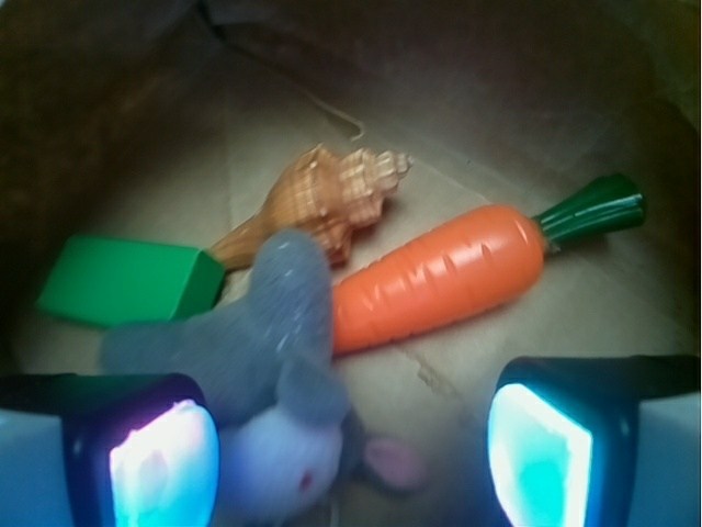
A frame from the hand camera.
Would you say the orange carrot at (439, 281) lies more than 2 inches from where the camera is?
yes
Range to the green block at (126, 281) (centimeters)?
11
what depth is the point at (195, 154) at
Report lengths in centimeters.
14
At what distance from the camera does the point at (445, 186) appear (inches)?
5
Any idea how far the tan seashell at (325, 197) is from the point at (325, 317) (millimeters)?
39
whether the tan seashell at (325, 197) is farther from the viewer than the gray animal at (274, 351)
yes
